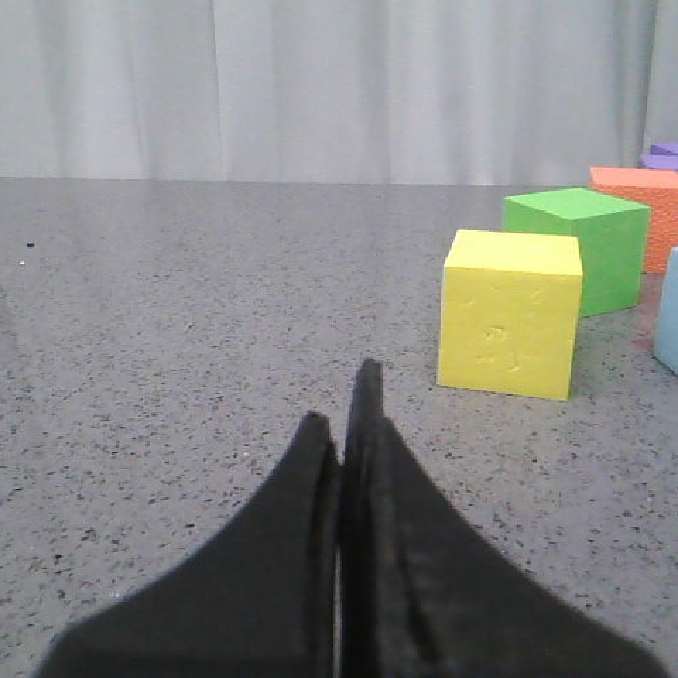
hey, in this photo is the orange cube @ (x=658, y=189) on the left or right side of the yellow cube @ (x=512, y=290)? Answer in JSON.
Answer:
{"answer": "right"}
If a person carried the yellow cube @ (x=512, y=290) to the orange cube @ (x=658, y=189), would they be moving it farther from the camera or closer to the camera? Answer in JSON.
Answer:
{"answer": "farther"}
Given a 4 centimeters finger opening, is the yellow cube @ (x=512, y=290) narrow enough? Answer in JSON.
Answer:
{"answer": false}
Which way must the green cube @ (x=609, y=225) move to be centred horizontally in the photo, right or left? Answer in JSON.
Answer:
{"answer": "left"}
